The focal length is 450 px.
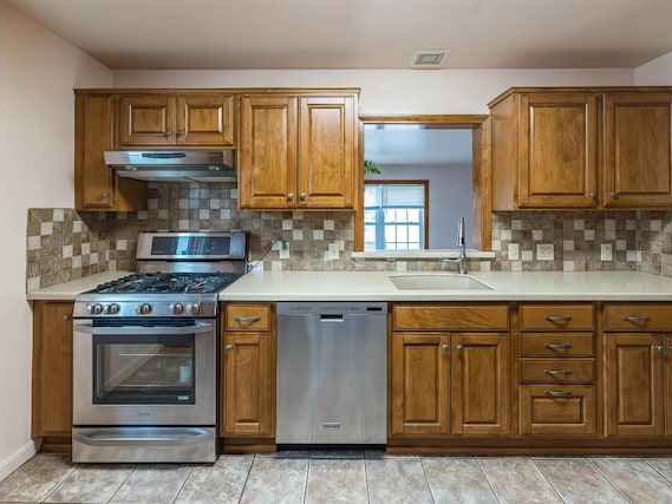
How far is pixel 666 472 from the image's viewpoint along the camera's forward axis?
86.9 inches

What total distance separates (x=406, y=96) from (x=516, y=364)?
1.84 metres

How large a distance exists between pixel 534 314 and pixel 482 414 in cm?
59

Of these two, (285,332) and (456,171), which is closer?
(285,332)

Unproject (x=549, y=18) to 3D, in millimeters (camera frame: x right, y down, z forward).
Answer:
(1110, -1213, 2325)

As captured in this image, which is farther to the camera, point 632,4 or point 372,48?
point 372,48

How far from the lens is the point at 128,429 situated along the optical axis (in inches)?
92.3

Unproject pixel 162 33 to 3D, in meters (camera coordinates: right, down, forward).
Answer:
(-0.97, -1.22, 2.55)

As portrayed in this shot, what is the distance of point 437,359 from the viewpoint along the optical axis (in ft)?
7.66

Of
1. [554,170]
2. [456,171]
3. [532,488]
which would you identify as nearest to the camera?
[532,488]

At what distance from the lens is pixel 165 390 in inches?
92.8

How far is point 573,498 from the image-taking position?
6.59ft

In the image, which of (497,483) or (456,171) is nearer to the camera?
(497,483)

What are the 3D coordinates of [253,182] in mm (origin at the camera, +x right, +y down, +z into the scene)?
(-497, -420, 2744)

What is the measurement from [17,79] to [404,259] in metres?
2.38

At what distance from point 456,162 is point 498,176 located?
4.69 meters

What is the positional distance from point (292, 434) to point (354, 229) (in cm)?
137

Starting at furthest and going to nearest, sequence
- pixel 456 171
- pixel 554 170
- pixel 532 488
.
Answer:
pixel 456 171 → pixel 554 170 → pixel 532 488

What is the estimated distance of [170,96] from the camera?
9.09ft

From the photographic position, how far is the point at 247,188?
9.01 feet

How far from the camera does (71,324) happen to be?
94.6 inches

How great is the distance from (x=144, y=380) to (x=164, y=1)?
1.89 metres

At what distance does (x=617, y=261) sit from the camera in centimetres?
304
